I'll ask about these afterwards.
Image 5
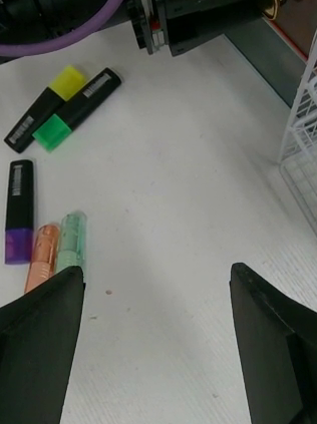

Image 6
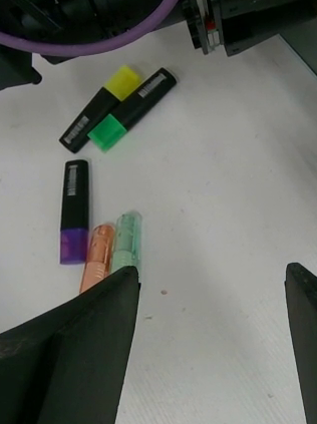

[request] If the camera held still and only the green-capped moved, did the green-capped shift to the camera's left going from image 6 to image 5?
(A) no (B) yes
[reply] B
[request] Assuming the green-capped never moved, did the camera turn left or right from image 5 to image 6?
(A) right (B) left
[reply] B
